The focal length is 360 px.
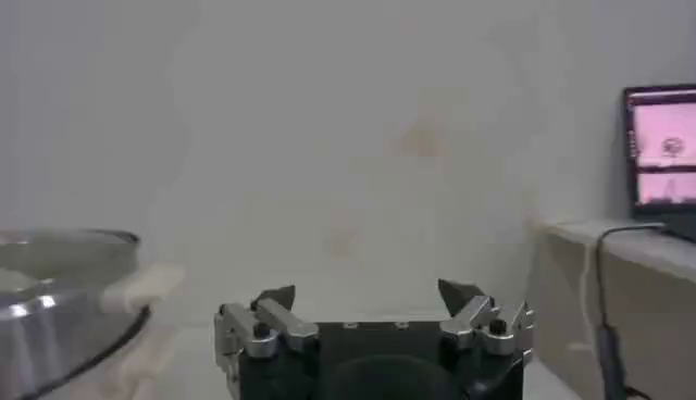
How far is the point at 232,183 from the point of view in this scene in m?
0.639

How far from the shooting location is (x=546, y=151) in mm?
714

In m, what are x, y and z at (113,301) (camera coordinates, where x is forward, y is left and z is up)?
(0.276, 0.187, -0.076)

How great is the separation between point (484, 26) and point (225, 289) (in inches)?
27.47

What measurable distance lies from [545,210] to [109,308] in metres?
0.748

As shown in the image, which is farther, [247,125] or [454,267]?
[454,267]

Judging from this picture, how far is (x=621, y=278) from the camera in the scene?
28.32 inches

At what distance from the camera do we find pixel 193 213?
0.635 metres

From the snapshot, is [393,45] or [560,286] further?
[560,286]

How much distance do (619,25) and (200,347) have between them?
3.235 feet

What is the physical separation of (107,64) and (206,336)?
19.07 inches

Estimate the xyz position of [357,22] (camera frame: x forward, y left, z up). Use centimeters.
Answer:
(63.8, -1.2, 33.0)

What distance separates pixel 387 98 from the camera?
66.2cm

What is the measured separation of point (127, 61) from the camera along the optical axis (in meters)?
0.590

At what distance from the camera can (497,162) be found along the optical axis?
70.4cm

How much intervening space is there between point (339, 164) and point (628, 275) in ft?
2.050

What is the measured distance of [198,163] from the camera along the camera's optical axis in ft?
2.054

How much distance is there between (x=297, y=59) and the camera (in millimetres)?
631

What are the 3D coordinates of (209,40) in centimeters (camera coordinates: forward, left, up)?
(60.6, 24.3, 28.3)

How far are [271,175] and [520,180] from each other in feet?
1.616
